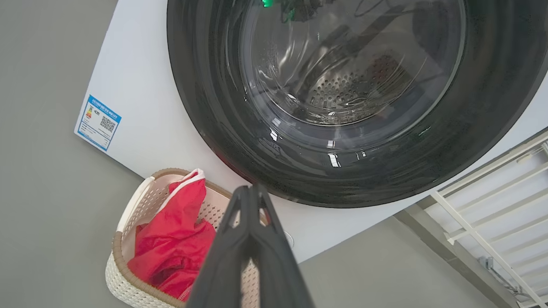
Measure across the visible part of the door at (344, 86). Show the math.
Physical size ~ 44.6 cm
Edges: (177, 86), (538, 86)
Size in pixels = 538 - 177 = 361 px
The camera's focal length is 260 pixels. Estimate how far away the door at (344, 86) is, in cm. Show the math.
Distance = focal length * physical size / size in pixels = 260 * 44.6 / 361 = 32.1 cm
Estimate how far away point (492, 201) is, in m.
1.159
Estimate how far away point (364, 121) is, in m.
0.400
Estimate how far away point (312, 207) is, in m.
0.495
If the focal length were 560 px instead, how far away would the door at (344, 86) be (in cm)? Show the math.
Distance = focal length * physical size / size in pixels = 560 * 44.6 / 361 = 69.2 cm
